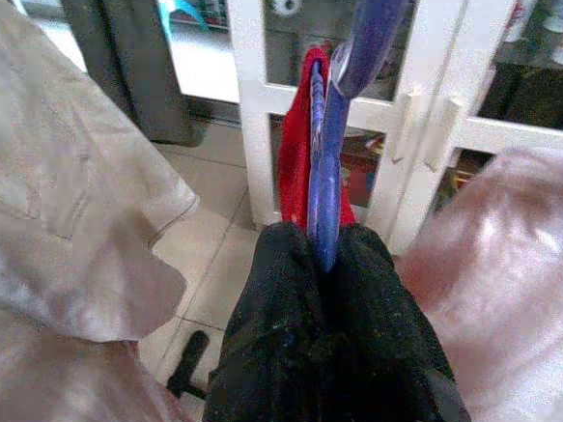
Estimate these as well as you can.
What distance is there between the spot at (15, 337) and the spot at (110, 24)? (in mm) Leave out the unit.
951
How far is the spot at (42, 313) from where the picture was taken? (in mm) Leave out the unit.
287
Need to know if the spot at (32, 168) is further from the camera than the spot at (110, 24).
nope
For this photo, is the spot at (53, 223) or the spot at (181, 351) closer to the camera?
spot at (53, 223)
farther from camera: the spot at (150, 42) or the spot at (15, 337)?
spot at (150, 42)
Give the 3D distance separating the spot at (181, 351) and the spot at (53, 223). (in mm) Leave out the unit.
703
